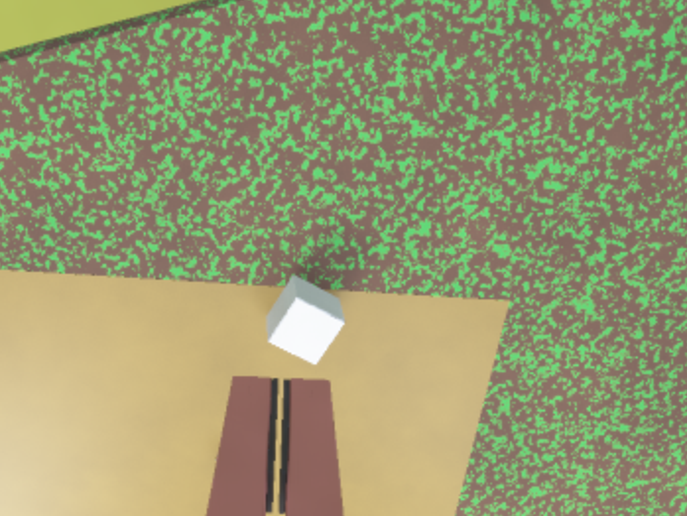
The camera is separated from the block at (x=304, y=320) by 14.3in.
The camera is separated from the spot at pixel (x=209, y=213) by 14.4in.
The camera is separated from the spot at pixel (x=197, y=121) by 13.8in.
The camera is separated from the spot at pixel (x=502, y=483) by 17.8in.
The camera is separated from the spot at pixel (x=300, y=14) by 13.3in.
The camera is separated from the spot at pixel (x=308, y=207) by 14.6in.
